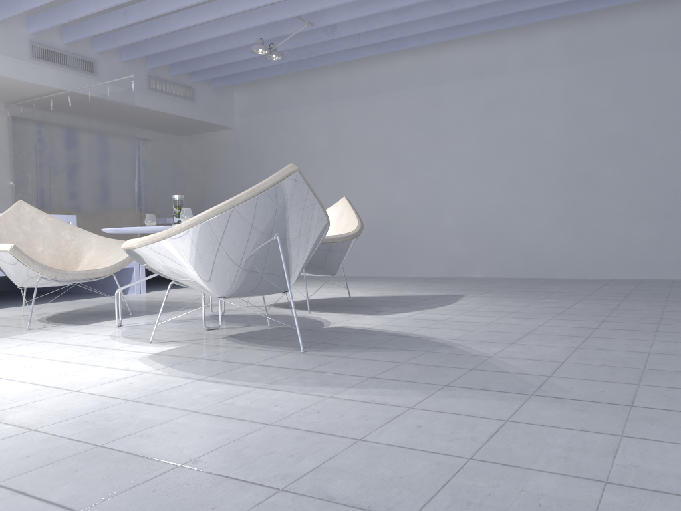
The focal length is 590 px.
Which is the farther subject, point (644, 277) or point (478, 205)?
point (478, 205)

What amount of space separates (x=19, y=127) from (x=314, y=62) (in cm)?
326

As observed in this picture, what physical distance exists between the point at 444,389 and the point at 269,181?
3.53ft

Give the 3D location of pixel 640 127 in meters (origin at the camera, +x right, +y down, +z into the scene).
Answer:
(2.82, -1.20, 5.53)

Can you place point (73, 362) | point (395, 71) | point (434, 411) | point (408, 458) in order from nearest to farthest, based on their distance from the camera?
point (408, 458)
point (434, 411)
point (73, 362)
point (395, 71)

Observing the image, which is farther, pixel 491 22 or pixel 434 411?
pixel 491 22

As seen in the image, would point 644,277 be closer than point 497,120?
Yes

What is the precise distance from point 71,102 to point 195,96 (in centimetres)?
189

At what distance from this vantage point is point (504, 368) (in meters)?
1.98

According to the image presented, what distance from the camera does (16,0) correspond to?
5.02m

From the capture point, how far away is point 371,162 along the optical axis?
22.9 feet

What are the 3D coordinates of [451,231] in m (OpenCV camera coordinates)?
(1.23, -0.27, 6.51)

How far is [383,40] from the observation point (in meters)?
5.98

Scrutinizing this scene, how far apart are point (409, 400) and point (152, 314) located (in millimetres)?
2563

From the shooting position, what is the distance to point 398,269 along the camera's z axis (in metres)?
6.86

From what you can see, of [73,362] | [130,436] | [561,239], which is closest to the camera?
[130,436]

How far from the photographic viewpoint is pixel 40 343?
8.97ft

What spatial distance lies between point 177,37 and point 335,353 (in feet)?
15.7

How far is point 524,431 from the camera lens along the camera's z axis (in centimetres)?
134

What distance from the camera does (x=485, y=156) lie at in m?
6.29

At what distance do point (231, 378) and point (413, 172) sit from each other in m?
5.11

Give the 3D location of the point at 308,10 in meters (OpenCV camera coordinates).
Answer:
(-0.28, -2.14, 5.18)

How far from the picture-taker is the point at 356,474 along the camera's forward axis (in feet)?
3.66
